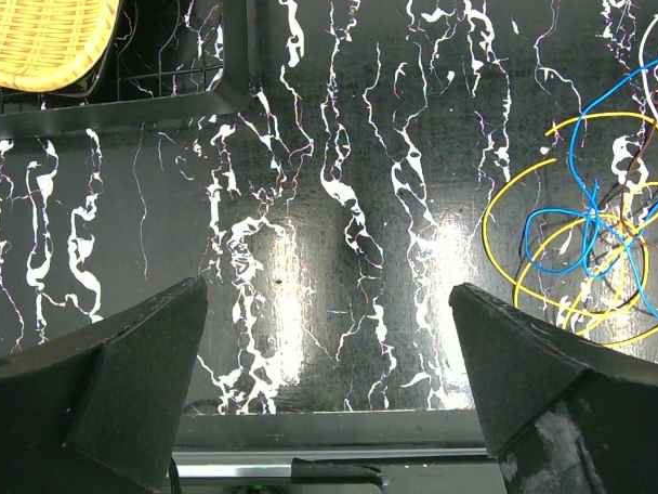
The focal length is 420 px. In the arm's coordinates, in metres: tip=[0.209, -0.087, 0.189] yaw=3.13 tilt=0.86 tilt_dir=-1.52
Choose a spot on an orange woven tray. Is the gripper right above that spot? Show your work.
Orange woven tray: pixel (50, 20)
Where the gripper would land: (349, 261)
Gap right in the image ~ -0.215 m
Gap up in the image ~ 0.171 m
Image right, in the arm's axes = (cos(yaw), sin(yaw)) = (cos(3.13), sin(3.13)) = (-1.000, 0.012)
Image up, in the arm's axes = (-sin(yaw), cos(yaw)) = (-0.012, -1.000)
Move = gap right * image right + gap up * image up = -0.215 * (-1.000, 0.012) + 0.171 * (-0.012, -1.000) = (0.213, -0.174) m
Goal = tip + move = (0.209, -0.087) + (0.213, -0.174) = (0.422, -0.261) m
Distance to move = sqrt(0.213**2 + (-0.174)**2) = 0.275 m
Lined up (within 0.02 m)? 0.275 >= 0.02, so no
